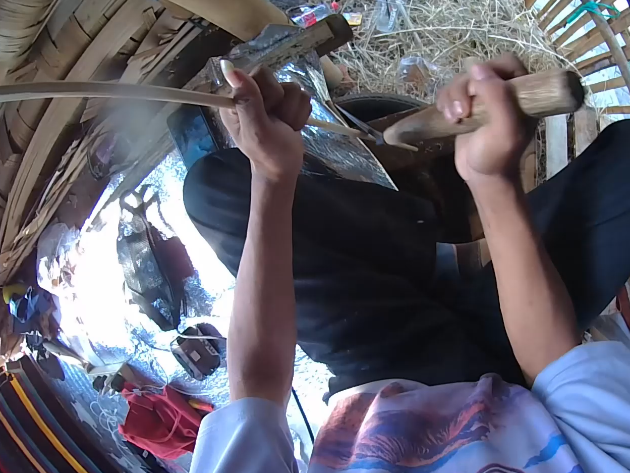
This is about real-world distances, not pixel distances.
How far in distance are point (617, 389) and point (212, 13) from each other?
63.4 cm

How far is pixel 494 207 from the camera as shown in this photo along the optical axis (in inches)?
8.94

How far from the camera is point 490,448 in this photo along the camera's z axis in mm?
176

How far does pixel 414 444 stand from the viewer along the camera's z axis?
0.703 feet

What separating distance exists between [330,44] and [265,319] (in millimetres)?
440

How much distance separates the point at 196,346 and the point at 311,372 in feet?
0.80

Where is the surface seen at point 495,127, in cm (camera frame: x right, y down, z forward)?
(11.4, -7.4, 16.8)

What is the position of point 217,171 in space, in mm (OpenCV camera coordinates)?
(-124, -81, 370)

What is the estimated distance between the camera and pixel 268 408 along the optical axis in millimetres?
271

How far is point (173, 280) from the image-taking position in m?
0.60

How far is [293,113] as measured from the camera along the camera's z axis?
0.811 ft

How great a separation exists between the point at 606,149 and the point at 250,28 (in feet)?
1.68

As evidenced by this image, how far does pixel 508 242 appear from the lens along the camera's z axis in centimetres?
23.1

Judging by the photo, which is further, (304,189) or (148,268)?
(148,268)

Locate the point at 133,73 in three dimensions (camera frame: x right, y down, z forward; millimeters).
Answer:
(-319, -266, 399)

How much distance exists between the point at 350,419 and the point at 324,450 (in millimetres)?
53

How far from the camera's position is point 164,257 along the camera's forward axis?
1.970 feet

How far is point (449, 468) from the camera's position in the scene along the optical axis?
0.17 m

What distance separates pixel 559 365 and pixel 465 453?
5.50 inches
